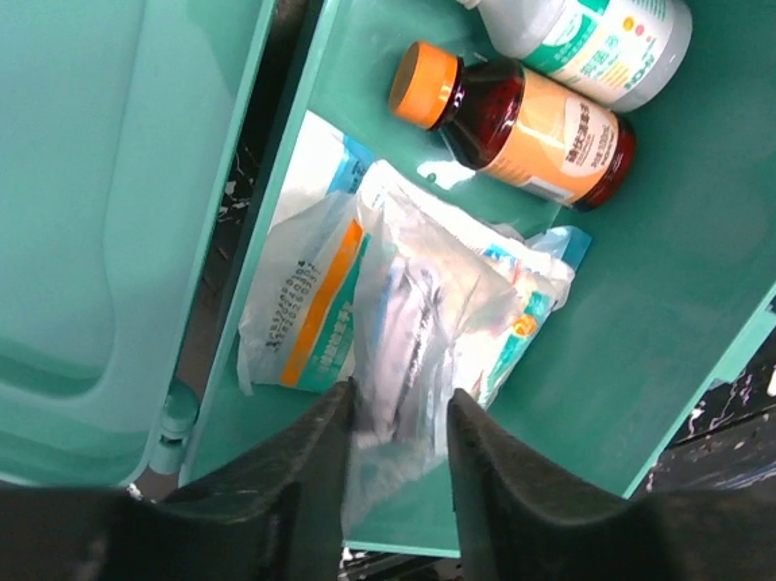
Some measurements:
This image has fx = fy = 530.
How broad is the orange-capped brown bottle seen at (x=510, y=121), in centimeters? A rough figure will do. 4 cm, roughly.
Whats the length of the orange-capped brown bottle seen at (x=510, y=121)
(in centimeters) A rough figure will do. Estimated 10 cm.
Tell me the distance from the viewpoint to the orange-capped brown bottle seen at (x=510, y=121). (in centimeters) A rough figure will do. The orange-capped brown bottle seen at (x=510, y=121) sits about 20 cm away.
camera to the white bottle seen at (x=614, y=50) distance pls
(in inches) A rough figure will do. Its depth is about 8 in.
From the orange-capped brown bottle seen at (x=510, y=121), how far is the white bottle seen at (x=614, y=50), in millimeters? I get 46 mm.
